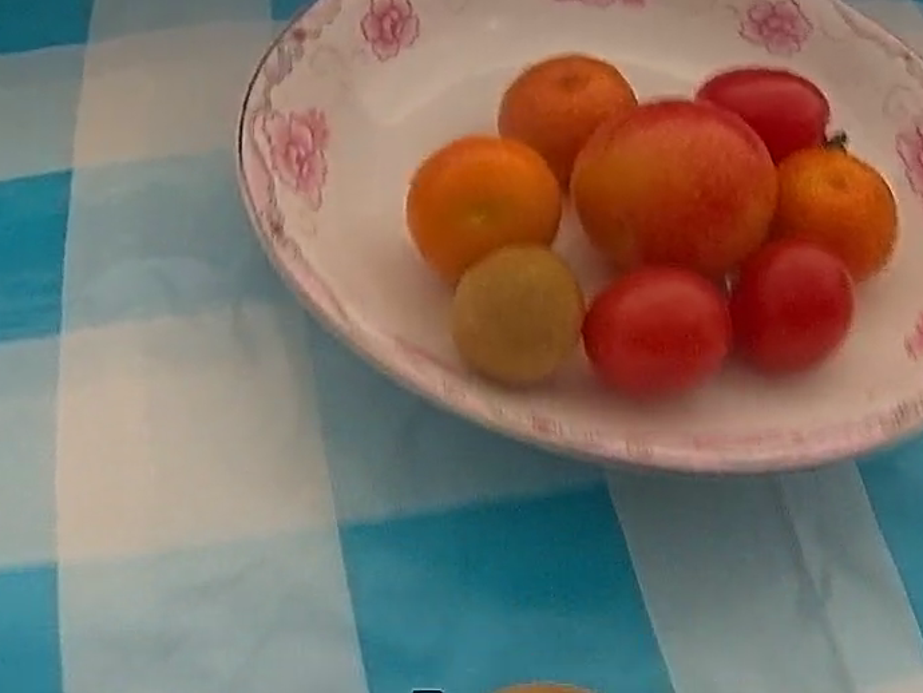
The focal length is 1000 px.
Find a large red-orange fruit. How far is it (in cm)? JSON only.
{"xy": [674, 179], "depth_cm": 19.7}
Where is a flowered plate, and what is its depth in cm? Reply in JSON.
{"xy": [400, 64], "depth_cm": 24.3}
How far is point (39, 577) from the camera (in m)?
0.17
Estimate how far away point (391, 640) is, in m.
0.18
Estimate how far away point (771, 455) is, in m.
0.17
